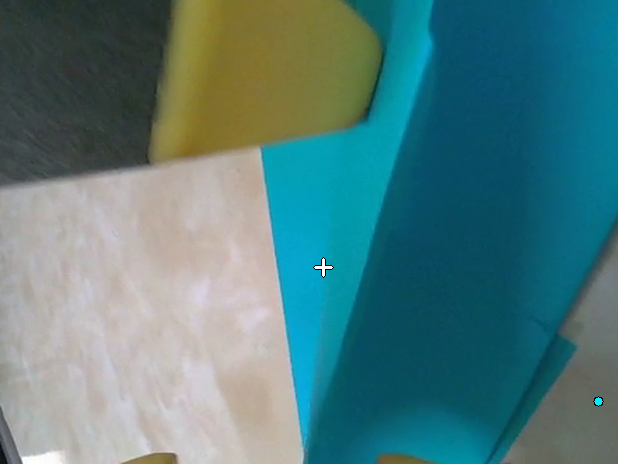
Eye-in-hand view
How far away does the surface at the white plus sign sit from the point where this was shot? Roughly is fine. 13 centimeters
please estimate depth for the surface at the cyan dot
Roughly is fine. 9 centimeters
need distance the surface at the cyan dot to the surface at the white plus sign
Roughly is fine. 6 centimeters
